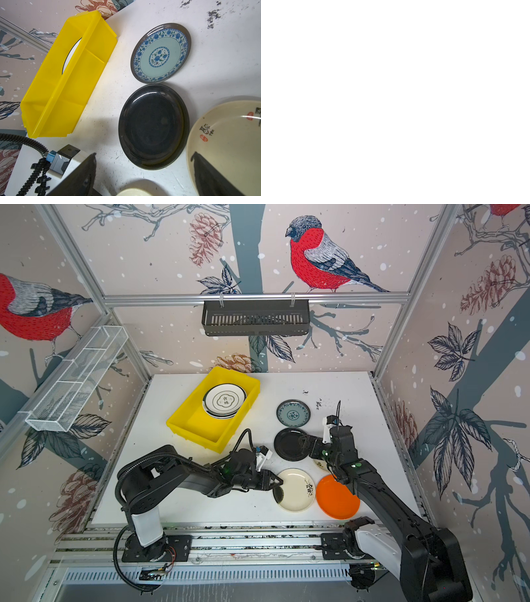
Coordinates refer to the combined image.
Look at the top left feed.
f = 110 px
the cream lettered plate located at (243,144) lateral side vs the fingertips	right
remaining TCP advance to the cream lettered plate located at (243,144)	1.9 inches
